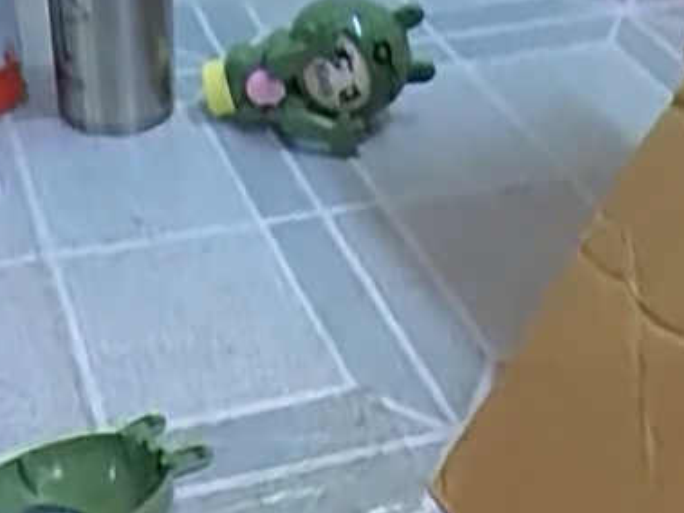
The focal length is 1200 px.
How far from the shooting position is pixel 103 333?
0.447m

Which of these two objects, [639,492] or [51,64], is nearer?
[639,492]

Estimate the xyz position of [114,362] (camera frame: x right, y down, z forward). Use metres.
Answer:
(-0.083, 0.039, 0.437)

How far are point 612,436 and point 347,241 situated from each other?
0.196 metres

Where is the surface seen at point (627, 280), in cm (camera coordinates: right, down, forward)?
(8.4, 0.7, 35.3)

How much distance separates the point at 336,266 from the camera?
49.9cm

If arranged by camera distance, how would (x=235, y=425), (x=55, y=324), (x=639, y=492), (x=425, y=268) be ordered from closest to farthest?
1. (x=639, y=492)
2. (x=235, y=425)
3. (x=55, y=324)
4. (x=425, y=268)

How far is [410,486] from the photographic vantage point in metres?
0.396

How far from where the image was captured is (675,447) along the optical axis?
12.89 inches

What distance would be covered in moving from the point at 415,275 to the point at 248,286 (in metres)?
0.074

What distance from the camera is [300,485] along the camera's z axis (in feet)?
1.293

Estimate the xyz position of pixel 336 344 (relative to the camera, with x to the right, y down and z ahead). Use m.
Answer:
(-0.002, 0.033, 0.447)

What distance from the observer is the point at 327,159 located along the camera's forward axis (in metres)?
0.572

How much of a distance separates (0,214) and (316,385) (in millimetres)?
184

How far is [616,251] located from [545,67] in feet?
0.857

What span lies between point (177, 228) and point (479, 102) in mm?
167

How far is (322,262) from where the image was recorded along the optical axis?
499 mm

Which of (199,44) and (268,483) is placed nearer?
(268,483)

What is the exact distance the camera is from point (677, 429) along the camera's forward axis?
1.079 ft

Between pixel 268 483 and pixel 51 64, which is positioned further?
pixel 51 64

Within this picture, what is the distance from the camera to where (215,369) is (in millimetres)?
434

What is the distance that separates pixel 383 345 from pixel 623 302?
0.117m

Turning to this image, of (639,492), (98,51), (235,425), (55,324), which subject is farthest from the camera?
(98,51)
